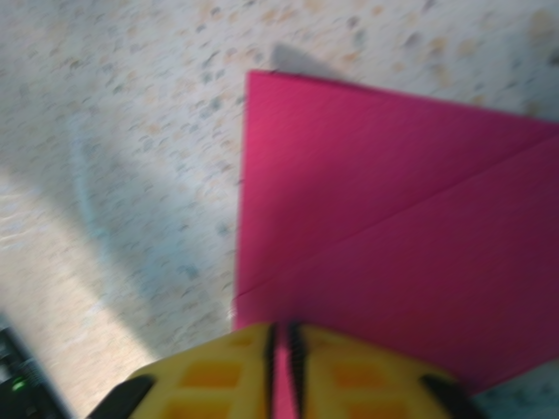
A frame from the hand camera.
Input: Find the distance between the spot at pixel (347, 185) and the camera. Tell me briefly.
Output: Estimated at 0.067 m.
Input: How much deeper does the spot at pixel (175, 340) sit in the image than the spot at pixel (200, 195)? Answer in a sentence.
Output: The spot at pixel (175, 340) is 0.038 m farther back.
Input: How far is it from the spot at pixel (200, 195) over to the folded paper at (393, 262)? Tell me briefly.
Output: ~0.061 m
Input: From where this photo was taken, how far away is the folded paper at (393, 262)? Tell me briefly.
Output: Looks like 0.066 m.
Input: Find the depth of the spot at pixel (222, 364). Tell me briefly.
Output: Roughly 0.070 m.
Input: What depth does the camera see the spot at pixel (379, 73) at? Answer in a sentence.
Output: It's roughly 0.060 m from the lens.
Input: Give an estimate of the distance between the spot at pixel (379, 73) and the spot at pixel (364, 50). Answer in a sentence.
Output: My estimate is 0.005 m.
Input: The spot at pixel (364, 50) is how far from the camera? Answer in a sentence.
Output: I'd estimate 0.061 m.
